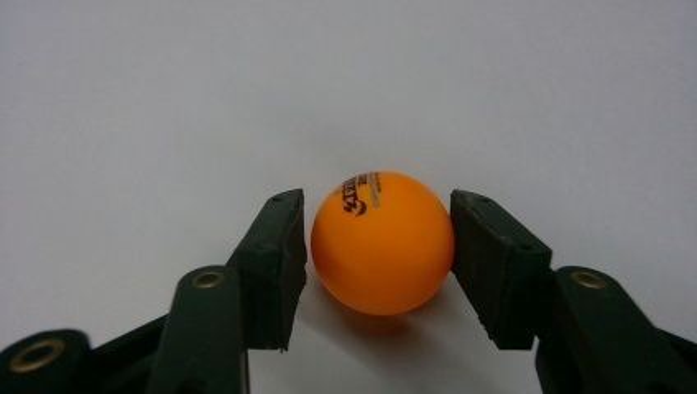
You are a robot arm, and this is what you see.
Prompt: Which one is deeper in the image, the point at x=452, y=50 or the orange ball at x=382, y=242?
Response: The point at x=452, y=50 lies farther out.

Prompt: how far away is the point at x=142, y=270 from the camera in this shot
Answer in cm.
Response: About 11.6 cm from the camera.

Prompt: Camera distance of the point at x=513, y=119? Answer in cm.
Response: Somewhere near 14.6 cm.

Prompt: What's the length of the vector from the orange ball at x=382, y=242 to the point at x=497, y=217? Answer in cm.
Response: Roughly 2.6 cm in a straight line.

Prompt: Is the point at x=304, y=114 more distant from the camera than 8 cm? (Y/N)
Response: Y

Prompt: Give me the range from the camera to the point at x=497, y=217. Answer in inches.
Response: Its depth is about 3.1 in.

